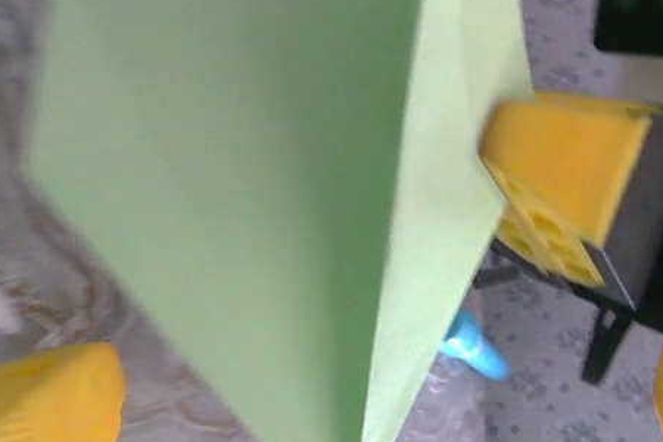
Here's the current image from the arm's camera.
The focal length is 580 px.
fingertips to the paper at [286, 44] along approach axis:
7.6 centimeters
the paper at [286, 44] in-plane fingertip correction:
2.5 centimeters to the left / 3.4 centimeters up
